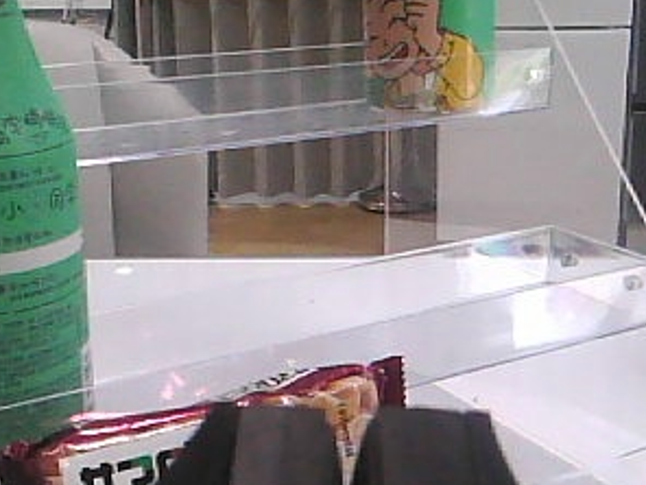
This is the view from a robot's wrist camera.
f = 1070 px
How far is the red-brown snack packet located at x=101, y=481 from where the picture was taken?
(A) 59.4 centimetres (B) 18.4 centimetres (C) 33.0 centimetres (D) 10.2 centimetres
C
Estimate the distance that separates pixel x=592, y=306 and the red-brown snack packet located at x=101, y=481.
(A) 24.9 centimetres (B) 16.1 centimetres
A
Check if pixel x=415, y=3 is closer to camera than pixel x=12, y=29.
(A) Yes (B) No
B
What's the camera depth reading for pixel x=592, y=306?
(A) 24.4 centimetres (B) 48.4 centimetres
B
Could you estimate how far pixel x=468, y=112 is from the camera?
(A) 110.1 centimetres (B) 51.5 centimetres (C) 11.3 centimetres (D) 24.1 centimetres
B
